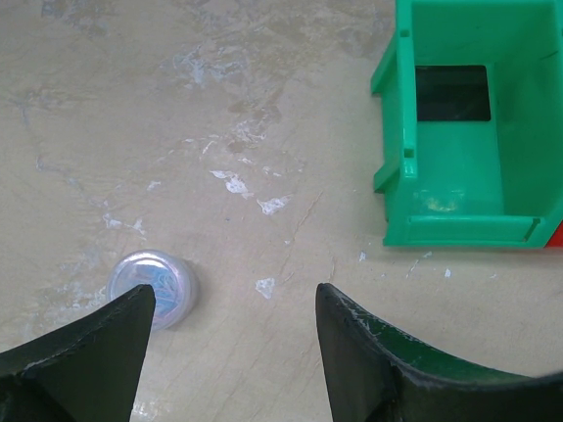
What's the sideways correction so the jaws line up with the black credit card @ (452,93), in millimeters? Should be 187mm to the right.
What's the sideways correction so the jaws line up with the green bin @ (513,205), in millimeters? Should be 222mm to the right.
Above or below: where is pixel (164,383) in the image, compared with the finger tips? Pixel (164,383) appears below the finger tips in the image.
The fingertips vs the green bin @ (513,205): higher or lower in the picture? In the picture, the fingertips appear lower than the green bin @ (513,205).
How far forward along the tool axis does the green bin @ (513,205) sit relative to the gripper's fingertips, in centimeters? Approx. 13.9cm.
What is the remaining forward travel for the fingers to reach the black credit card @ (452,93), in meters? Approximately 0.233m.
